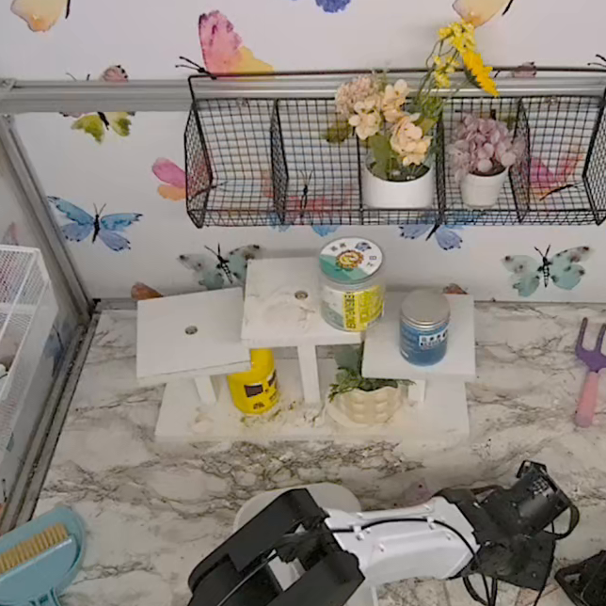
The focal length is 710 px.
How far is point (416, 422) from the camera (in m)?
1.07
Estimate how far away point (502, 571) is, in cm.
80.3
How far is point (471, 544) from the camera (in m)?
0.65
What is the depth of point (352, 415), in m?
1.05
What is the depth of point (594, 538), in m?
0.96
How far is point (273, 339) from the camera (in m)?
0.89
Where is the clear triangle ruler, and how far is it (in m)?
(433, 597), 0.908 m
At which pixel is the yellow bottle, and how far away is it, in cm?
(255, 390), 102.5 cm
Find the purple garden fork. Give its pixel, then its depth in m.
(597, 358), 1.164 m
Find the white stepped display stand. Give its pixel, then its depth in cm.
(256, 357), 97.9 cm
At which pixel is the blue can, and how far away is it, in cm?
(424, 313), 89.8 cm
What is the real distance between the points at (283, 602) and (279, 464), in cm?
52.6
